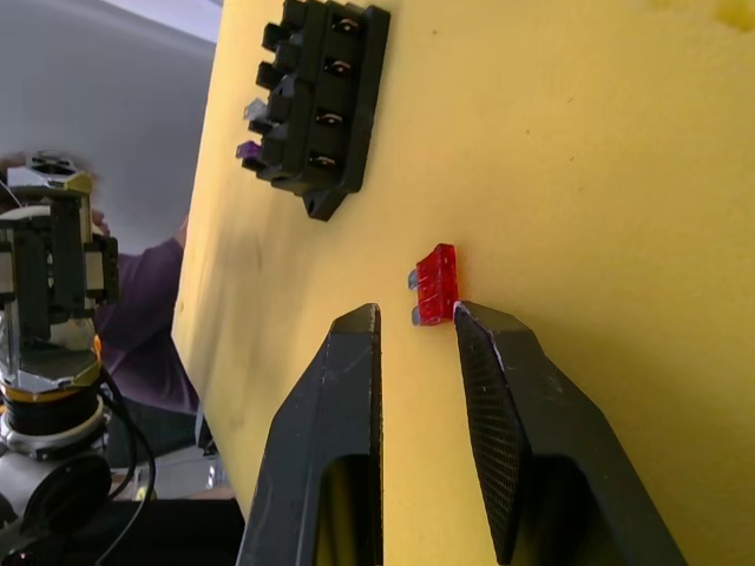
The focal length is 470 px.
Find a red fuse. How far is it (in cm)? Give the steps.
Location: (437, 284)
Endpoints: (431, 253), (435, 325)
Span in the image = √((435 - 431)² + (325 - 253)²) = 72 px
Real span ≈ 1.8 cm
Distance from the camera = focal length · real span / span in the image = 470 · 1.8 / 72 = 11.8 cm
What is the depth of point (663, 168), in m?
0.071
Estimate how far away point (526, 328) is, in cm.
8.2
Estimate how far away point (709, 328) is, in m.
0.063
